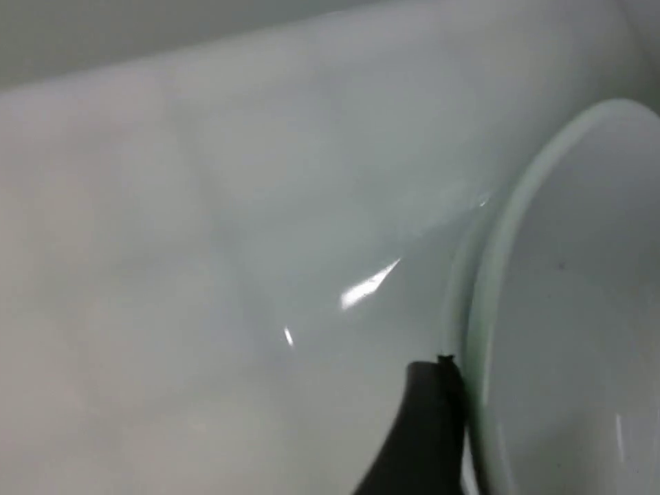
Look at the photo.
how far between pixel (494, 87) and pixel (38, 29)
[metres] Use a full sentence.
Taking depth into account, pixel (494, 87) and pixel (38, 29) are 0.146 m apart.
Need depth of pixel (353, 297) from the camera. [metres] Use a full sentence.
From where the picture was taken, pixel (353, 297) is about 0.192 m away.
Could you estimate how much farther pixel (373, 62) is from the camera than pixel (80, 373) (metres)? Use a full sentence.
The distance from the camera to pixel (373, 62) minus the distance to pixel (80, 373) comes out to 0.038 m.
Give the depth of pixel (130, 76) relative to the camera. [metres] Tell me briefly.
Pixel (130, 76) is at a depth of 0.201 m.
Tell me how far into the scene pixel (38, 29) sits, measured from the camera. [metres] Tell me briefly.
The camera sees pixel (38, 29) at a depth of 0.182 m.
